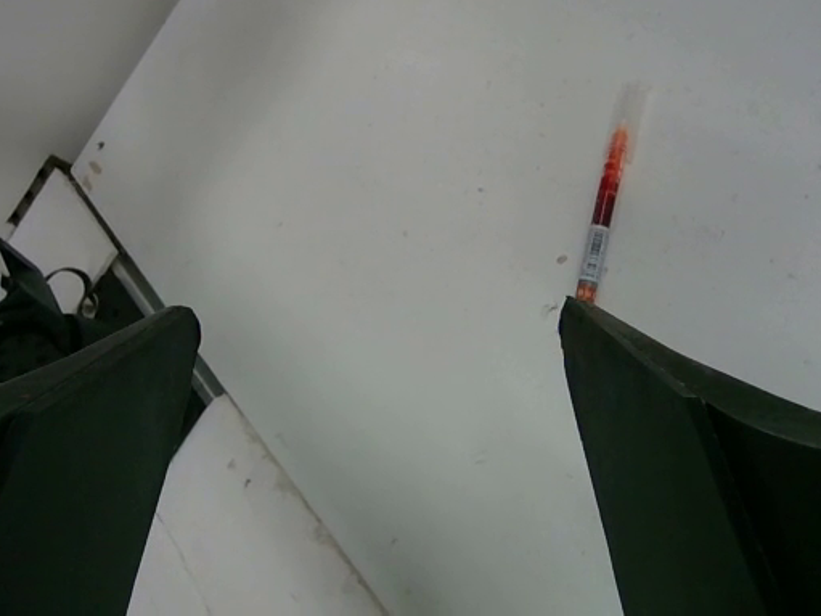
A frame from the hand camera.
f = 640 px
To reach the red-white pen, the hand has to go right.
